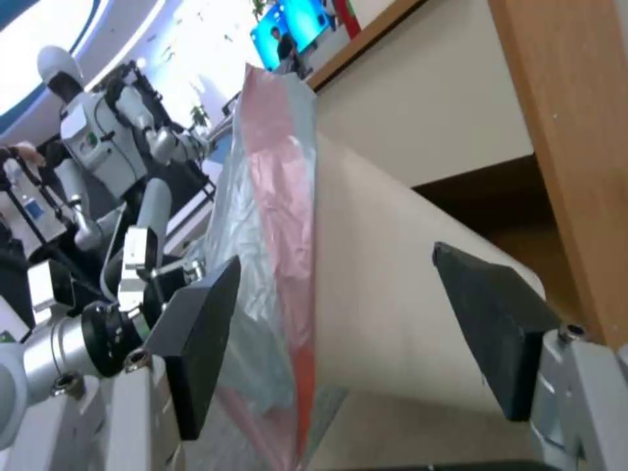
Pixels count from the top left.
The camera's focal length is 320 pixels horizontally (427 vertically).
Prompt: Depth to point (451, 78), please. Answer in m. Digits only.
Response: 0.315

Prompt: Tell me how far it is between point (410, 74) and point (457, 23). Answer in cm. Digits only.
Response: 6.0

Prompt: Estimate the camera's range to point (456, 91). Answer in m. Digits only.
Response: 0.318

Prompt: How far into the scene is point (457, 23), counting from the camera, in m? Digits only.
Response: 0.285

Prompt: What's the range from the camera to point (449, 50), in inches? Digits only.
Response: 11.9

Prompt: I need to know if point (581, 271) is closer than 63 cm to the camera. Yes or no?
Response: Yes.

